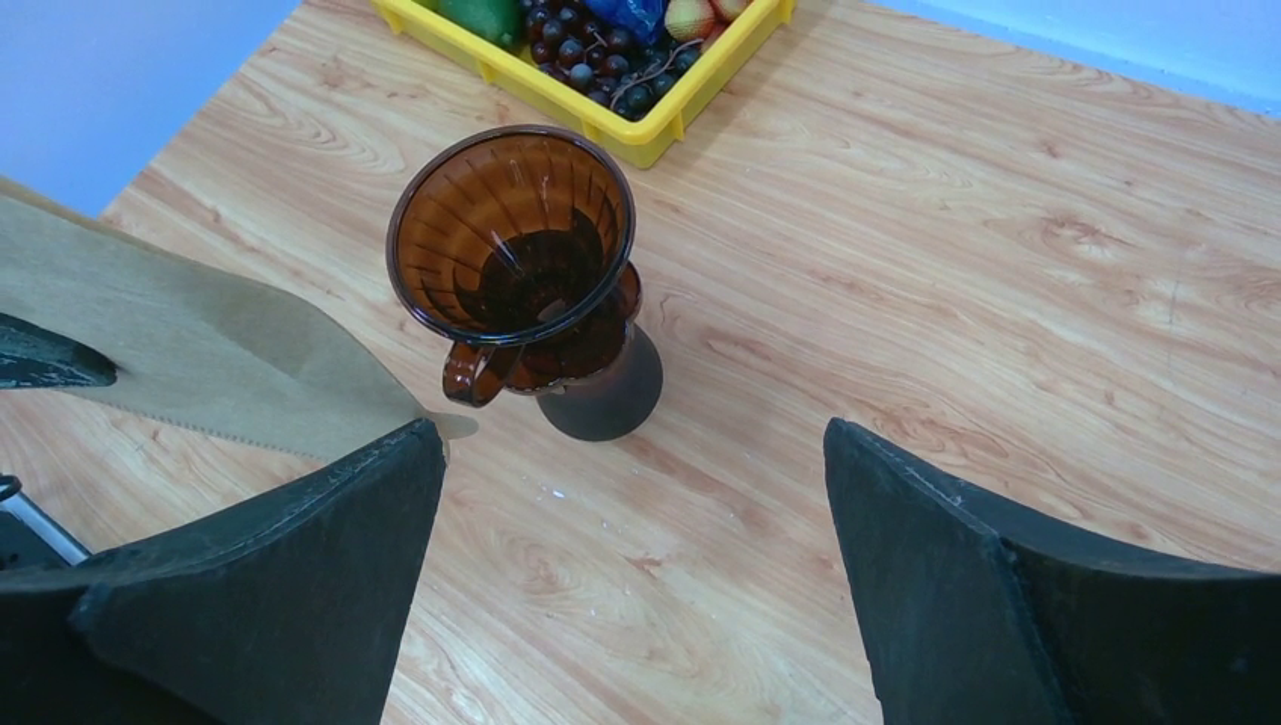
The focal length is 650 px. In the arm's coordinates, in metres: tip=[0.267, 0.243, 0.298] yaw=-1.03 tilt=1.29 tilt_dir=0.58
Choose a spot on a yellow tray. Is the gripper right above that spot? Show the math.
Yellow tray: at (633, 139)
Spot straight below the gripper: (685, 568)
Error right in the picture ~ -0.024 m
Error up in the picture ~ 0.288 m
Picture right, in the arm's axes = (cos(yaw), sin(yaw)) = (cos(-1.03), sin(-1.03)) = (0.515, -0.857)
Picture up, in the arm's axes = (-sin(yaw), cos(yaw)) = (0.857, 0.515)
Move = error right * picture right + error up * picture up = -0.024 * (0.515, -0.857) + 0.288 * (0.857, 0.515) = (0.234, 0.169) m
Target = tip + move = (0.267, 0.243) + (0.234, 0.169) = (0.501, 0.412) m
Distance to move = sqrt(0.234**2 + 0.169**2) = 0.289 m
Lined up (within 0.02 m)? 0.289 >= 0.02, so no
